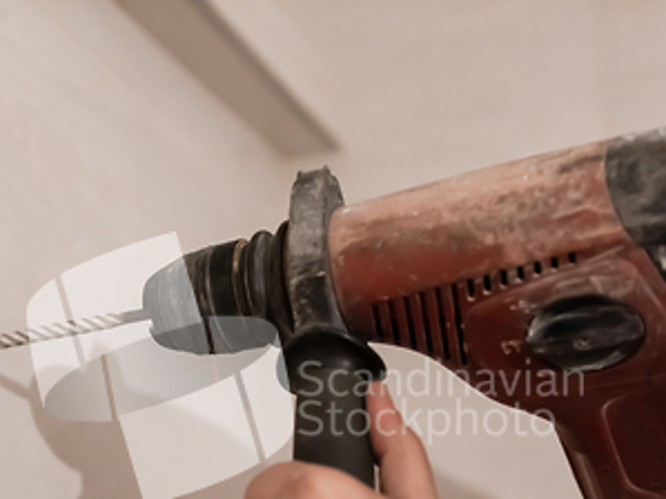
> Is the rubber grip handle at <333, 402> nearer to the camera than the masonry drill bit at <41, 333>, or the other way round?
rubber grip handle
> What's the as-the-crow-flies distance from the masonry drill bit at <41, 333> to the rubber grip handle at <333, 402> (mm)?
194
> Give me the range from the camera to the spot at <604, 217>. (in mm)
431
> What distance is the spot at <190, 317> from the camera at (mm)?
487
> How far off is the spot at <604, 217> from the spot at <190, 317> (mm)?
214
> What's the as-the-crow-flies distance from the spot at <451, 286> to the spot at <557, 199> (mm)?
64
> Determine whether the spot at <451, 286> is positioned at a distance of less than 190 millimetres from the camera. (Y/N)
N.
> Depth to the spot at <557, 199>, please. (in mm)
435
